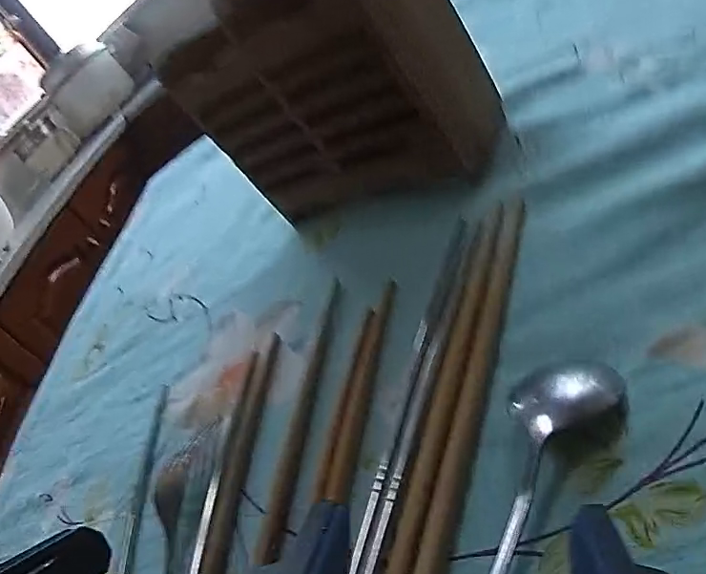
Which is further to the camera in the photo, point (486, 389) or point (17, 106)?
point (17, 106)

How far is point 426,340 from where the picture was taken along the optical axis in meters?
0.222

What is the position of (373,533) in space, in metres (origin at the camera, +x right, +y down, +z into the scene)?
(0.005, 0.077, 0.175)

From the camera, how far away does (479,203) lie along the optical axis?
0.872 ft

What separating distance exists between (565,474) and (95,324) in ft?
1.561

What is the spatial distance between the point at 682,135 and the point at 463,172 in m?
0.107

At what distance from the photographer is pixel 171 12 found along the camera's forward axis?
184.5 centimetres

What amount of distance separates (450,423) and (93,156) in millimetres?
1481

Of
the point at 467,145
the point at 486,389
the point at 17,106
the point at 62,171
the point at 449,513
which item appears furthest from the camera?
the point at 17,106

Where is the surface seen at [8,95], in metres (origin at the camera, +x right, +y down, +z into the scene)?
(-1.391, -0.790, 1.964)

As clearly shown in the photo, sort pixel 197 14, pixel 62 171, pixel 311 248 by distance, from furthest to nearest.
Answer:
1. pixel 197 14
2. pixel 62 171
3. pixel 311 248

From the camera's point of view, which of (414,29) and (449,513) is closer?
(449,513)

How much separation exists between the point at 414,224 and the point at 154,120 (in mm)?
1442

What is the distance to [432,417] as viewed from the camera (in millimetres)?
191

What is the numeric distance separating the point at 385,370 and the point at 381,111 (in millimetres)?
125

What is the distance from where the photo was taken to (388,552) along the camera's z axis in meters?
0.167

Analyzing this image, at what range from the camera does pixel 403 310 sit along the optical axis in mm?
246

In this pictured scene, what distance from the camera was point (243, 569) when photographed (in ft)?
0.662

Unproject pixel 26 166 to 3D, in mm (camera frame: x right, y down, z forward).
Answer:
(-1133, -438, 1775)

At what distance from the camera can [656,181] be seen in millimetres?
204

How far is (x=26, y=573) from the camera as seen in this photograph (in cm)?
15.9

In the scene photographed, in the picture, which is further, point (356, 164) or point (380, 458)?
point (356, 164)

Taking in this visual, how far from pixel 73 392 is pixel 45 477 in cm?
8.3
